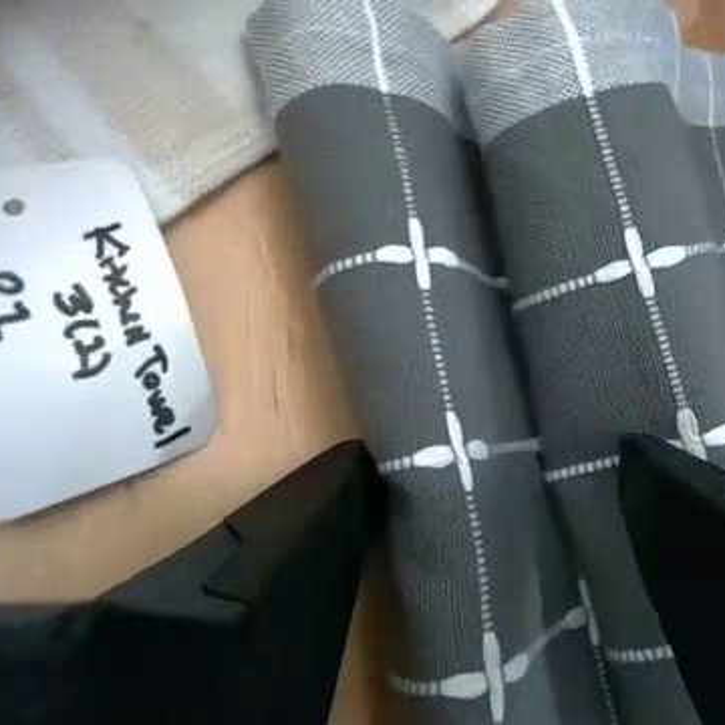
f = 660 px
### Stitching this image onto the left end of a panorama, would the cloth at <637, 238> sit nearer the stitch line than the far edge?
[A] yes [B] no
[A] yes

### With 12 o'clock as straight ahead, which is closer to the direction of the cloth at <637, 238> for a viewer at the camera looking where it looks: 9 o'clock or 3 o'clock?
[A] 3 o'clock [B] 9 o'clock
[A] 3 o'clock

